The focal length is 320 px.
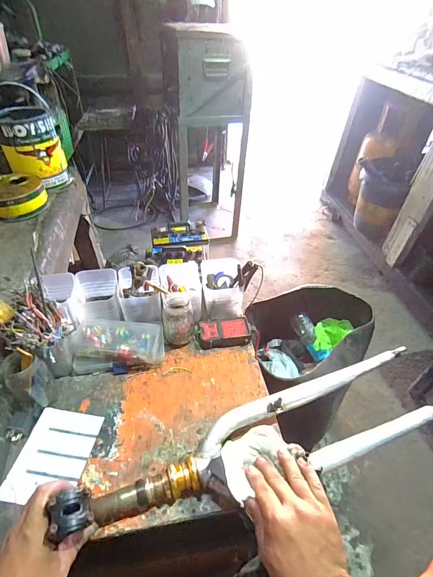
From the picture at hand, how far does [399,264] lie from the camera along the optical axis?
5.018ft

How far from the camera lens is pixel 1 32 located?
1060 mm

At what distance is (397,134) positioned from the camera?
5.598ft

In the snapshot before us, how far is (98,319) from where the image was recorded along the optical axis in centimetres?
66.5

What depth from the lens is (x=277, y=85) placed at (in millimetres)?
2089

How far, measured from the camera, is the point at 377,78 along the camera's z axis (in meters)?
1.654

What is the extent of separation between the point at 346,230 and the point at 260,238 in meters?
0.536

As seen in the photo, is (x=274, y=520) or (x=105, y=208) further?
(x=105, y=208)

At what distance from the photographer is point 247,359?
2.146 feet

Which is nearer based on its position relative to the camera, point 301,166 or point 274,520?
point 274,520

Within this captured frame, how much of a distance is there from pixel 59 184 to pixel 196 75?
2.320 ft

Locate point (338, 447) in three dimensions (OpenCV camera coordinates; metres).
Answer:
(0.200, 0.261, 0.528)

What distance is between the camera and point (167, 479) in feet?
1.486

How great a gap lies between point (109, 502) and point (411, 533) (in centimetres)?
85.3

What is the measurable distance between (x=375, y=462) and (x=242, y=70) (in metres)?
1.479

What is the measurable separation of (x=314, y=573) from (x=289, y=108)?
2.377m

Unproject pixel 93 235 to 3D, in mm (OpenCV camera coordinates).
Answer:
(-485, -209, 1263)

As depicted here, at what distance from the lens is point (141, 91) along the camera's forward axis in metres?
2.103

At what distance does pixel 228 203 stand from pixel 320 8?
4.251ft

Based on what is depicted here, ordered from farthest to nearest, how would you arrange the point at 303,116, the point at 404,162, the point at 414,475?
the point at 303,116, the point at 404,162, the point at 414,475

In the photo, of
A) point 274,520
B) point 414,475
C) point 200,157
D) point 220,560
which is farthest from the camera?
point 200,157

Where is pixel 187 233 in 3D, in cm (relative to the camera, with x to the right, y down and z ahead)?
(-13.3, -25.2, 147.7)

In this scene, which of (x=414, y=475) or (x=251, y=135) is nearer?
(x=414, y=475)
